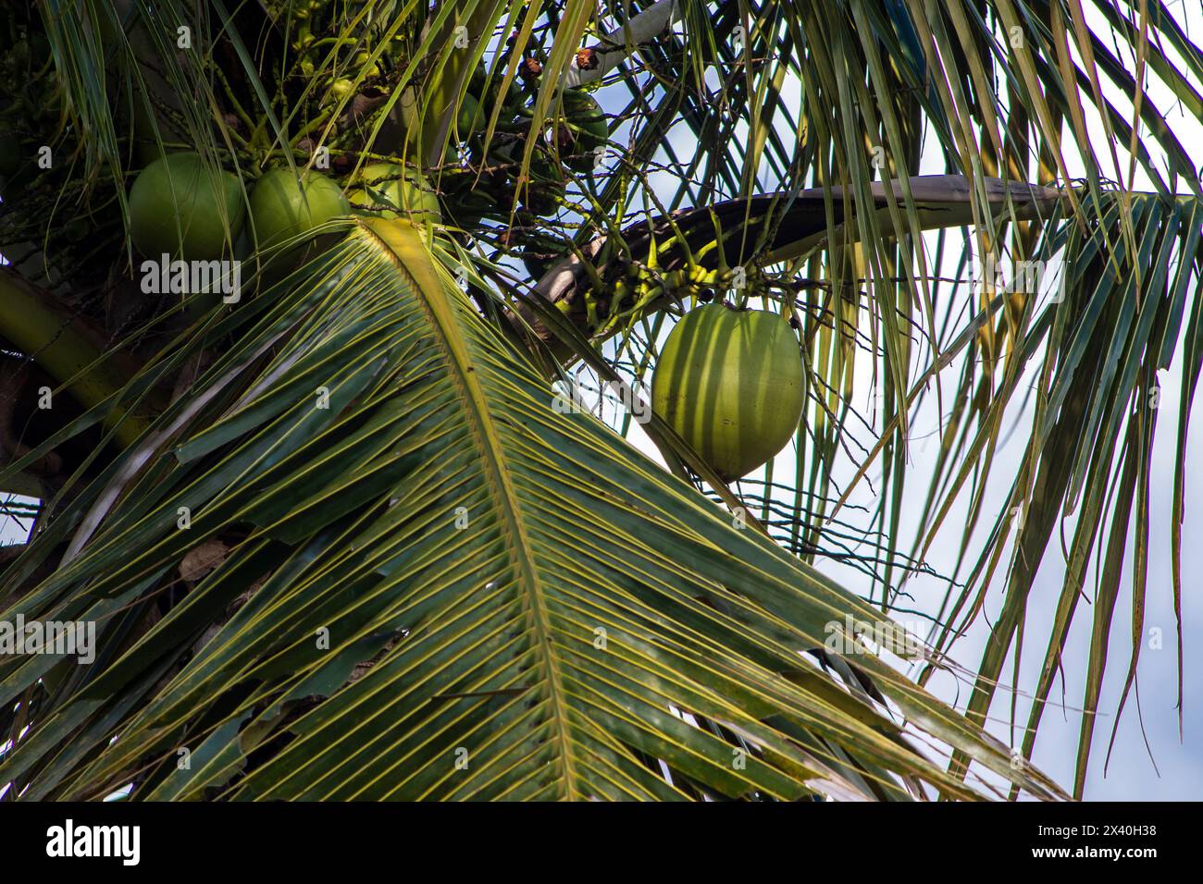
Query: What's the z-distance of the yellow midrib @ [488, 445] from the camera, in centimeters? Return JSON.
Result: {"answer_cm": 220.7}
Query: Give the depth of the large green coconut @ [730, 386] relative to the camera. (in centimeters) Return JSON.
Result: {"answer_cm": 272.8}
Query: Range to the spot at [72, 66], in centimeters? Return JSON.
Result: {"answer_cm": 247.4}
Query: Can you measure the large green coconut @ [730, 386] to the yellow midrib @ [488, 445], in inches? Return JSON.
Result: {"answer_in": 24.5}
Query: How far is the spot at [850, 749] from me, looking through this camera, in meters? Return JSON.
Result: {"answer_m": 1.940}
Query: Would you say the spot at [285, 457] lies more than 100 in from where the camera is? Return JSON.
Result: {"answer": false}
